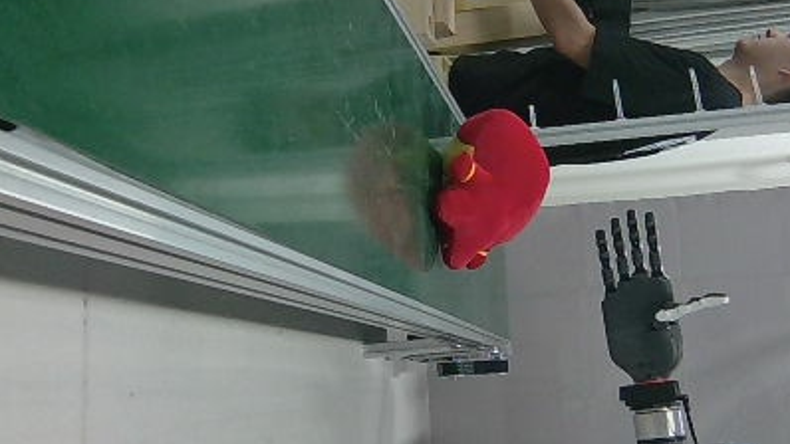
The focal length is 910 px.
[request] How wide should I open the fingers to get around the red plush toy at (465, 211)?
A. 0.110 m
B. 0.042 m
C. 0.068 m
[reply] A
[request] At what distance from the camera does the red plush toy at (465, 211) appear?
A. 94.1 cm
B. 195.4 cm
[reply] A
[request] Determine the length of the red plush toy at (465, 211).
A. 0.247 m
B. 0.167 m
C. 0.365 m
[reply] B
